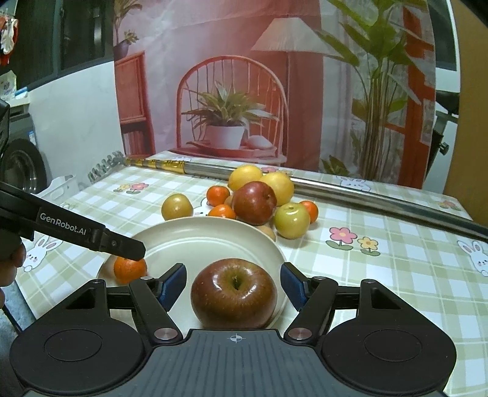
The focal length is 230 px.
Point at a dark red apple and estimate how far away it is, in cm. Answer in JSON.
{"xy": [232, 294], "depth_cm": 13.6}
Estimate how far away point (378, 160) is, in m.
0.608
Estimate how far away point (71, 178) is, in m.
1.054
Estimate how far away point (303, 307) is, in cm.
7.0
